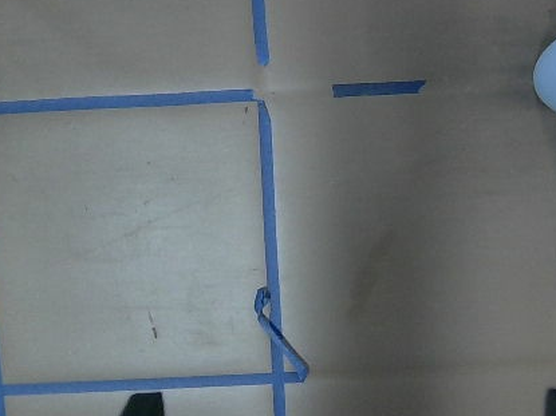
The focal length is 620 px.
Give me the depth of the surface at x=406, y=16.
Options: 0.476 m | 0.713 m | 1.069 m
0.476 m
Please report the distance between the lens and the surface at x=322, y=384.
Options: 0.914 m | 0.533 m
0.533 m
Find the distance between the surface at x=110, y=210 and the camera.
Options: 1.108 m | 0.518 m
0.518 m
The surface at x=509, y=372 is how far from the camera?
Options: 1.087 m | 0.521 m
0.521 m
How far do you reckon the surface at x=346, y=171 is from the surface at x=322, y=384?
Options: 0.302 m | 0.826 m | 0.183 m | 0.500 m
0.183 m
